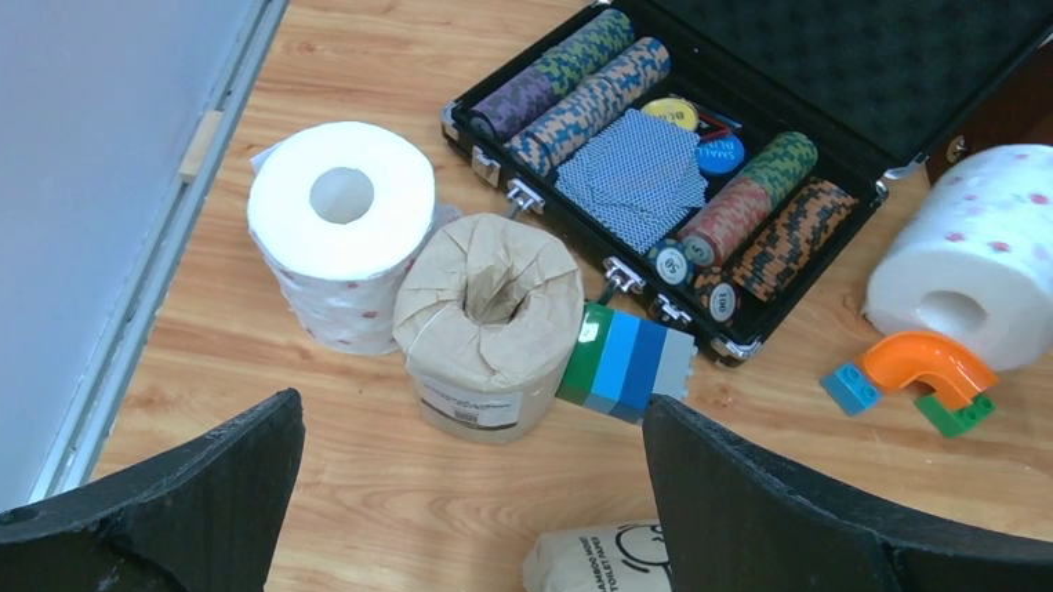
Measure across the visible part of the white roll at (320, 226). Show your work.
True size ≈ 10.3 cm
Endpoints: (247, 203), (416, 257)
Size in pixels = √((416 - 247)² + (257 - 203)²) = 177 px
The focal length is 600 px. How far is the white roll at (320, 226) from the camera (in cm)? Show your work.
Depth = focal length · true size / size in pixels = 600 · 10.3 / 177 = 34.9 cm
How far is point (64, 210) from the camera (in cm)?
41.3
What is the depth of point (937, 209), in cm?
38.7
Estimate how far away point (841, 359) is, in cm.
43.8
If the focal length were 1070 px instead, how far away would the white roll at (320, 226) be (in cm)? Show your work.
Depth = focal length · true size / size in pixels = 1070 · 10.3 / 177 = 62.3 cm
